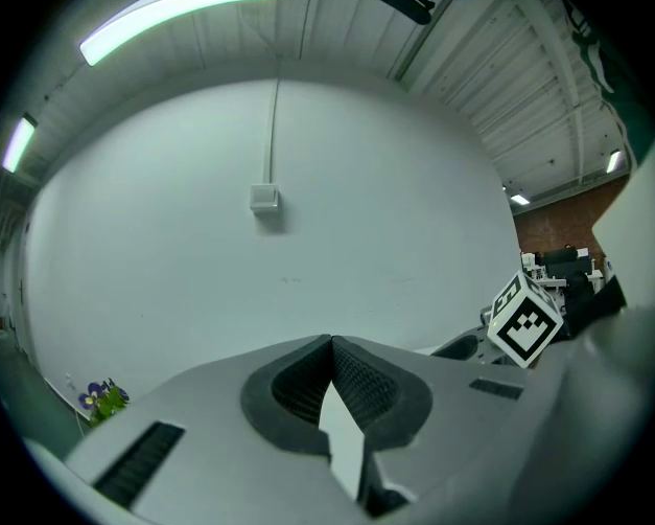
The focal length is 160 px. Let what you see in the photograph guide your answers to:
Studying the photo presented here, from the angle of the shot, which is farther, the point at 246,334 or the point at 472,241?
the point at 472,241

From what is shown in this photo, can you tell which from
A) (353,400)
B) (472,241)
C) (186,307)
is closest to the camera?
(353,400)

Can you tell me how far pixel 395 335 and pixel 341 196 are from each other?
1.815 feet

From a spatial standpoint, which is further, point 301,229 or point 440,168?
point 440,168

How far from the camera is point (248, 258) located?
46.4cm

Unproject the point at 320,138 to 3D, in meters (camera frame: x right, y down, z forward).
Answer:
(-0.032, -0.518, 0.557)

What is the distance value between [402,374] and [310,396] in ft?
0.18

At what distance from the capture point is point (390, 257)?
561 mm

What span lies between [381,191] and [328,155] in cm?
26.0

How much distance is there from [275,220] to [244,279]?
21.3cm

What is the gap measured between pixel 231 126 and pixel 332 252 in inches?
27.69

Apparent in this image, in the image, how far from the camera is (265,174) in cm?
49.4

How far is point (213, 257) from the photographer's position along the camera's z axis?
1.448ft

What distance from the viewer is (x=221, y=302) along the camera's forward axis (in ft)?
1.43

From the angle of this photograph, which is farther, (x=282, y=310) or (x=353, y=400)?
(x=282, y=310)

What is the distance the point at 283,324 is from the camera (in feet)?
1.53

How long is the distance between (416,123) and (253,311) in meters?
1.31

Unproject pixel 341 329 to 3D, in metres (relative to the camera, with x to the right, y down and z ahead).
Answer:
(0.044, 0.223, 0.499)

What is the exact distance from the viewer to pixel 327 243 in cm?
52.0

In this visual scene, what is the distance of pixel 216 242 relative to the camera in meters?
0.45

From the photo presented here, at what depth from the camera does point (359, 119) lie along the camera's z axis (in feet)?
2.02

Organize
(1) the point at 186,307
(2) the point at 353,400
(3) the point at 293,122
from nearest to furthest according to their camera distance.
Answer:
1. (2) the point at 353,400
2. (1) the point at 186,307
3. (3) the point at 293,122

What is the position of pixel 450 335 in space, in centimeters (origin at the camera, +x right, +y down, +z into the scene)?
(57.4, 34.5, 59.2)
